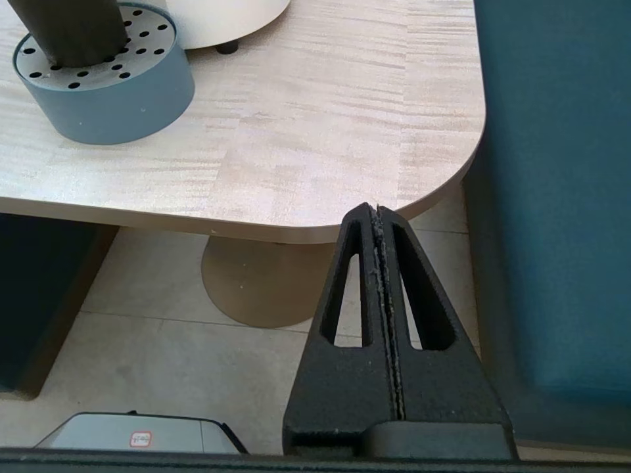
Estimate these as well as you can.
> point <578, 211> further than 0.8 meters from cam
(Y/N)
N
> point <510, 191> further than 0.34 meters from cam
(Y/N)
Y
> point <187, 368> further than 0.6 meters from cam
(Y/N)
Y
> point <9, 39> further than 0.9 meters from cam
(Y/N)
N
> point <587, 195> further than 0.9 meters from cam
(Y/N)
N
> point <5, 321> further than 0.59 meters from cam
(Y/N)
Y
